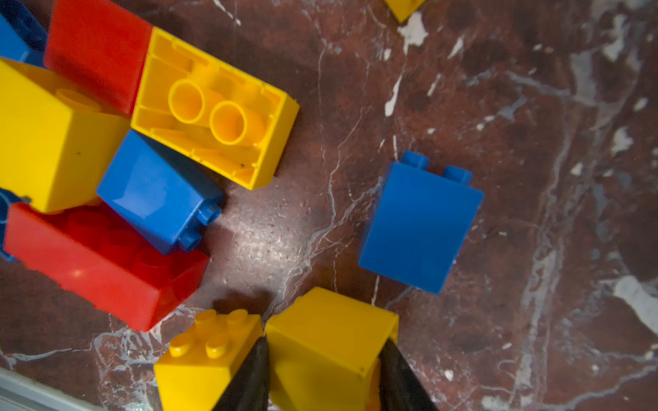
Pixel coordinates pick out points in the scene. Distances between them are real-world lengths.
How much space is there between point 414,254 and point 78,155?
0.422ft

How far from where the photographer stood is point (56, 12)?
0.296ft

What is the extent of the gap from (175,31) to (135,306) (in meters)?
0.104

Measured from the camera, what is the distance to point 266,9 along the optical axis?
0.310ft

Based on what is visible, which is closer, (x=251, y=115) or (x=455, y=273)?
(x=251, y=115)

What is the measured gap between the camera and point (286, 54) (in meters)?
0.096

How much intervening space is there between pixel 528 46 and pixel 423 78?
3.5 cm

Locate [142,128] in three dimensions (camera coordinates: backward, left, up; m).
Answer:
(-0.085, 0.067, 0.026)

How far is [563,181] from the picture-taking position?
0.095 metres

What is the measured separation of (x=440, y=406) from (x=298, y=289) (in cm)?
8.6

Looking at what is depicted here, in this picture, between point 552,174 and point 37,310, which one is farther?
point 37,310

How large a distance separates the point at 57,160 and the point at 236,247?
0.226ft

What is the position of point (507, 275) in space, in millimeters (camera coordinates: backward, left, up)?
(-103, -74, -27)

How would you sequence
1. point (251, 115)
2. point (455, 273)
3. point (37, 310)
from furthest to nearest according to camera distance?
1. point (37, 310)
2. point (455, 273)
3. point (251, 115)

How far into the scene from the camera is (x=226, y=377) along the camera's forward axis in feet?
0.291

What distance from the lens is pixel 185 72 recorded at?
86mm

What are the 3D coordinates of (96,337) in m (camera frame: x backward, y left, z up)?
(-0.132, 0.131, -0.070)

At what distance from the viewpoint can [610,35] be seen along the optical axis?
8.6 centimetres

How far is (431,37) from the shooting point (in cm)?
9.1

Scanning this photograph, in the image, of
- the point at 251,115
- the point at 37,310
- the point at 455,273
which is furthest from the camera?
the point at 37,310

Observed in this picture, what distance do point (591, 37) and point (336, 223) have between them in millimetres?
107

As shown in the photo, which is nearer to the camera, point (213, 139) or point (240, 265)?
point (213, 139)

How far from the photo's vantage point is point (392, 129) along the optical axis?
9.8cm
